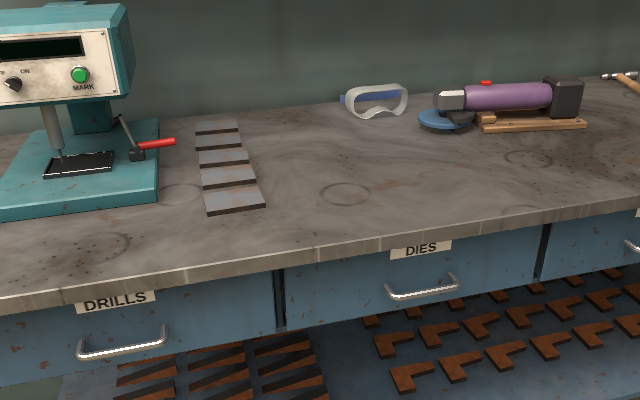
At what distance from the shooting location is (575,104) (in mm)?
1197

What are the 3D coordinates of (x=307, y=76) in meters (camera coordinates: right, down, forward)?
(-0.033, -0.328, 1.386)

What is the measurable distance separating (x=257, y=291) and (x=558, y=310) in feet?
3.825

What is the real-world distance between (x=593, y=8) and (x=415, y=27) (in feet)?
1.827

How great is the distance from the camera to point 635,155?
3.486 ft

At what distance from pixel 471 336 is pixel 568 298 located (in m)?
0.375

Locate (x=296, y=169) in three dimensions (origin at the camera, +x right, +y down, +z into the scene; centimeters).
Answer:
(-4.7, -6.1, 103.9)

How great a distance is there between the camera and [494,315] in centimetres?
159.8

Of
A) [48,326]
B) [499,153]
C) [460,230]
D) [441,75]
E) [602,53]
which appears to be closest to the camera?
[48,326]

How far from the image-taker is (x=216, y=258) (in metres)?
0.763

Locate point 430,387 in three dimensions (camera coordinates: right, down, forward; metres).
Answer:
(0.291, 0.494, 1.375)

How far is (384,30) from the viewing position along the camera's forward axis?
1384 millimetres

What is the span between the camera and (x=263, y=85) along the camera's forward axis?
1.366 m

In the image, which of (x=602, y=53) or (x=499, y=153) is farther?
(x=602, y=53)

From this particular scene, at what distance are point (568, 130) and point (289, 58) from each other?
699 mm

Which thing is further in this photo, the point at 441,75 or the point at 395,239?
the point at 441,75

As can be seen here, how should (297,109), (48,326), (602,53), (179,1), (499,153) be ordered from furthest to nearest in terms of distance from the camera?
1. (602,53)
2. (297,109)
3. (179,1)
4. (499,153)
5. (48,326)

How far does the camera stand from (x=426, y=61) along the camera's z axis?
1454 mm

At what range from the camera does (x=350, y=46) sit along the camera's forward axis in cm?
138.0

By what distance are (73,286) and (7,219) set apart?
10.07 inches

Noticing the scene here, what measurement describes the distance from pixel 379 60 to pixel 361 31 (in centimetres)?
9.5

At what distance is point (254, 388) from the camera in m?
1.386

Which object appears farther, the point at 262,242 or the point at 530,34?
the point at 530,34
